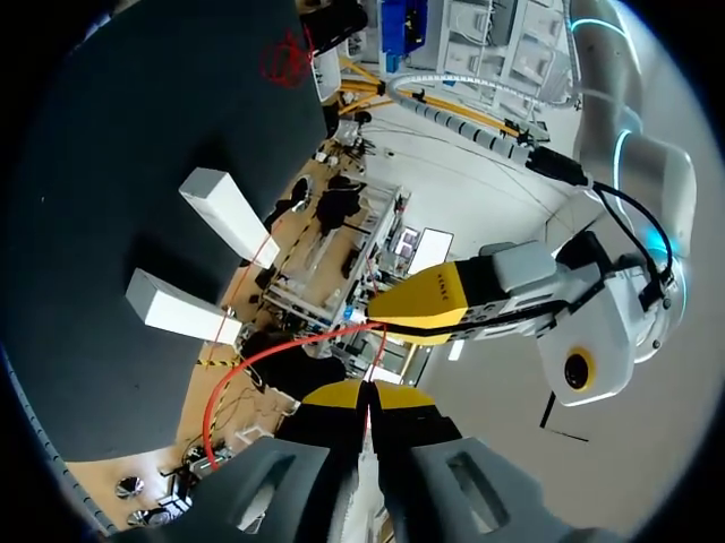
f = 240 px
Is the spot at pixel [428, 161] less than 560 centimeters from the camera? Reply YES or NO. Answer: YES
The spot at pixel [175, 308] and the spot at pixel [216, 299]: how much farther off is the second one? Answer: 24 centimeters
What is the distance between the camera and the spot at pixel [571, 270]? Answer: 9 centimeters
Tell me the distance from the viewpoint to the spot at pixel [283, 289]. Answer: 221 centimeters
Quick one: the spot at pixel [252, 120] or the spot at pixel [441, 398], which is farther out from the camera? Answer: The spot at pixel [441, 398]
How far from the spot at pixel [216, 299] is the spot at pixel [428, 161]? Answer: 275 centimeters
How far are the spot at pixel [252, 120] and the spot at pixel [283, 289] from each other? Answer: 194 centimeters
How far is the spot at pixel [175, 308] located from the spot at pixel [441, 398]? Answer: 460 centimeters
